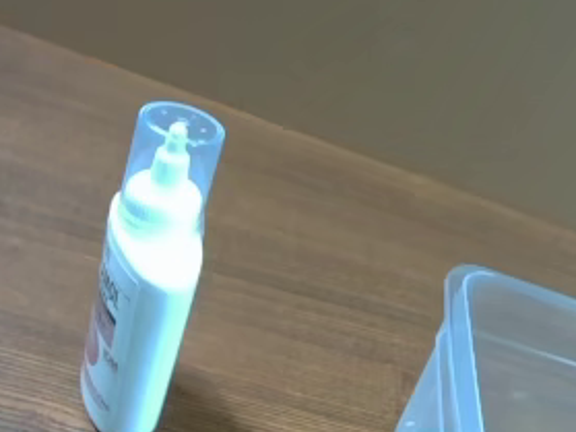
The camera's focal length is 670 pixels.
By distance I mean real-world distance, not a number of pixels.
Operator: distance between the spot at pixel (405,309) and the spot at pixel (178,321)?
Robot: 21cm
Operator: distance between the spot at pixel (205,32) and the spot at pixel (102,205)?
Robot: 21cm
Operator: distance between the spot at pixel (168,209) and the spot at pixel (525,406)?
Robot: 21cm
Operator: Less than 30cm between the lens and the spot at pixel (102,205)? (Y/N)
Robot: N
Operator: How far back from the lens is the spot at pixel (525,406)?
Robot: 33cm
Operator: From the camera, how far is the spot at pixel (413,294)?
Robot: 46cm
